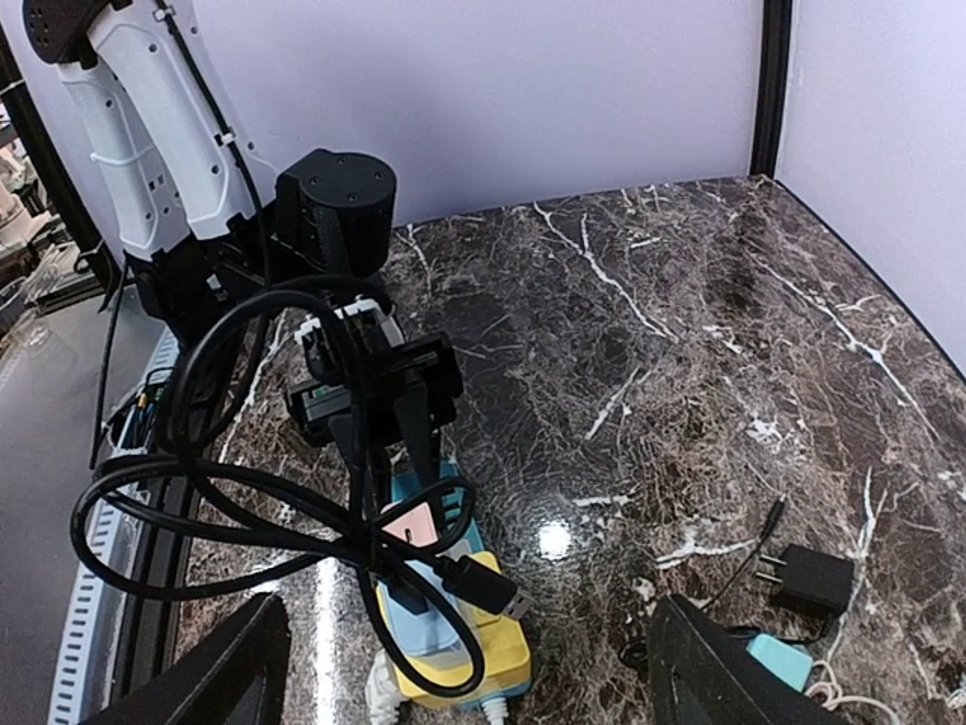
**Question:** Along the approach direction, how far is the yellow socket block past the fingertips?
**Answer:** Roughly 3.3 inches ahead of the tips.

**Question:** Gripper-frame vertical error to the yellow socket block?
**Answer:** A correction of 4.9 inches down.

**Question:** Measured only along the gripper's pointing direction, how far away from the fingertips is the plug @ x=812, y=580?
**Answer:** It's 4.1 inches.

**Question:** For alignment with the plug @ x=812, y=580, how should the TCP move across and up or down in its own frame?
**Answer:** Move the gripper 8.1 inches right and 5.3 inches down.

